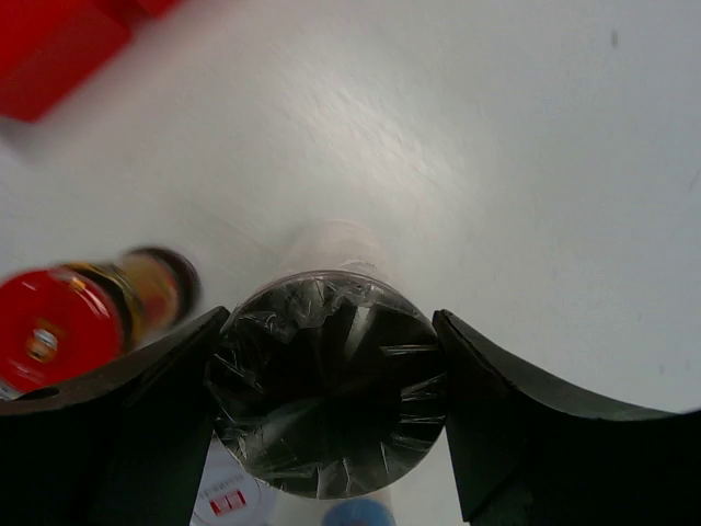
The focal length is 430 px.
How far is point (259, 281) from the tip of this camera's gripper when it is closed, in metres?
0.196

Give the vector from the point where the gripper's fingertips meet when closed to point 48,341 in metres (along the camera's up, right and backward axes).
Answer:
(-0.017, -0.136, -0.050)

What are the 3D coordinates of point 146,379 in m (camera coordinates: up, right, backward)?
(-0.022, -0.041, -0.085)

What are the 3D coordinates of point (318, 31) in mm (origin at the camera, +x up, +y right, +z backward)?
(172, -24, -307)

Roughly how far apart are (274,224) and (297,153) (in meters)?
0.055

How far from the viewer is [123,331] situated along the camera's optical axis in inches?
8.27

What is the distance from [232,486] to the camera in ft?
0.837

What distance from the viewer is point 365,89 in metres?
0.314

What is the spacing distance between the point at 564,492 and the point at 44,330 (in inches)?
8.70

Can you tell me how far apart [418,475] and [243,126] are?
31.5cm

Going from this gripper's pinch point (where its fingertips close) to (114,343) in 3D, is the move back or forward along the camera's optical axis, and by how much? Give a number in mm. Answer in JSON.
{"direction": "forward", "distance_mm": 56}

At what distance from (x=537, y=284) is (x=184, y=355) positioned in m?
0.302

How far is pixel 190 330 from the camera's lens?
0.117 meters

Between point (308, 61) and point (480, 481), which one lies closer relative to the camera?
point (480, 481)

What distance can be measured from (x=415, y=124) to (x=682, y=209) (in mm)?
222

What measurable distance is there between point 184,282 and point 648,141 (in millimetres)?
364

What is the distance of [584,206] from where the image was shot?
1.086 ft

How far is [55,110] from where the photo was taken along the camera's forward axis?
0.310 metres

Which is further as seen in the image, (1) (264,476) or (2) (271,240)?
(2) (271,240)

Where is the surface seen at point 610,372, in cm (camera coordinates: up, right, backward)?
(-8.5, 21.6, -35.3)

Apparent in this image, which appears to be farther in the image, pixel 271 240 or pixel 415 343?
pixel 271 240

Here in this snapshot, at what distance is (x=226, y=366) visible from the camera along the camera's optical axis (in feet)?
0.365

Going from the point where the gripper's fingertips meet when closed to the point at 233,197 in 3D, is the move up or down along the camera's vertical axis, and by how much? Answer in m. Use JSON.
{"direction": "up", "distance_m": 0.071}

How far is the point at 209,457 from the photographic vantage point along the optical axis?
25.2 cm

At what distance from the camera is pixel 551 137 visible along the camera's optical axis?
12.69 inches
